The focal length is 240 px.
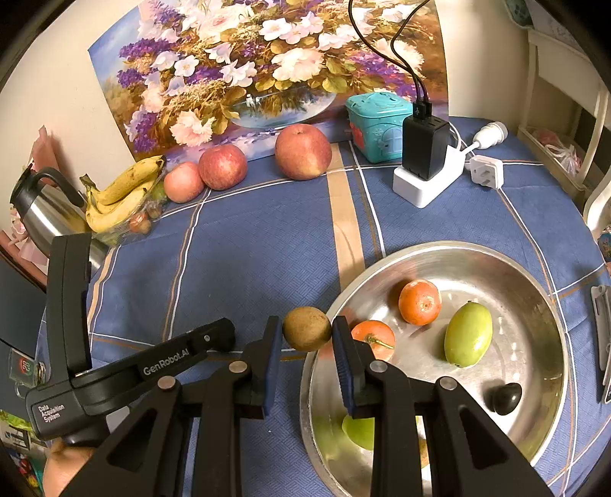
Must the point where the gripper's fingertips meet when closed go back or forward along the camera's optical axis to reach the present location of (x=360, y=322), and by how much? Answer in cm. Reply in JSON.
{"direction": "forward", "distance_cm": 5.4}

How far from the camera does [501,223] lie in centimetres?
20.3

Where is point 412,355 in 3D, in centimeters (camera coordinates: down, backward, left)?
(7.5, -16.6, -8.8)

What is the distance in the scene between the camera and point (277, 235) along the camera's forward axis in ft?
0.855

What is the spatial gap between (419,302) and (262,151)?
0.337 m

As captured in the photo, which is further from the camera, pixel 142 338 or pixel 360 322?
pixel 142 338

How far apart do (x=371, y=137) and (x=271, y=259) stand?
20.0cm

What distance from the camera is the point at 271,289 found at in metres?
0.227

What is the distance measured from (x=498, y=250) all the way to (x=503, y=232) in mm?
32

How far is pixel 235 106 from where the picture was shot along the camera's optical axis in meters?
0.300

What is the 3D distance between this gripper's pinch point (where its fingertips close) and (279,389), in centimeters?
8.6

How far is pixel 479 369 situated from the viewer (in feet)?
0.464

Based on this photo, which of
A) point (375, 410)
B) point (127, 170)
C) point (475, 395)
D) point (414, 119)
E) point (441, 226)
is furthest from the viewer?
point (127, 170)

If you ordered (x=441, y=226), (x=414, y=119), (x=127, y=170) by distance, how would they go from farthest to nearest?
(x=127, y=170)
(x=441, y=226)
(x=414, y=119)

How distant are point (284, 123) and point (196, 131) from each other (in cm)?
15.2

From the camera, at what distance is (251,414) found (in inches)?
2.64

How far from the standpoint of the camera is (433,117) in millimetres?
180

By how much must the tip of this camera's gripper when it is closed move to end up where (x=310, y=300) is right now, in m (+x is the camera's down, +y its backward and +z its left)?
(-0.002, -0.082, -0.004)

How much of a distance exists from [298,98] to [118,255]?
1.360 feet

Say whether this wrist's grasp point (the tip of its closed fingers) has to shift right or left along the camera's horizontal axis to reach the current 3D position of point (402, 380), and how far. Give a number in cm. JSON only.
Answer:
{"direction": "right", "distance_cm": 3.3}

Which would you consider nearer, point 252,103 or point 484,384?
point 484,384

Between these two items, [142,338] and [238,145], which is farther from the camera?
[238,145]

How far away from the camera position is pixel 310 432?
0.126 metres

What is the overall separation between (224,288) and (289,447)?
0.171m

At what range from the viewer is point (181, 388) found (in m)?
0.067

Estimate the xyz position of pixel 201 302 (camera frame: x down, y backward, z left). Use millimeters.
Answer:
(44, -239, 114)

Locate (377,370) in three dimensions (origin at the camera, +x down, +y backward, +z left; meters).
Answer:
(0.039, -0.076, -0.027)
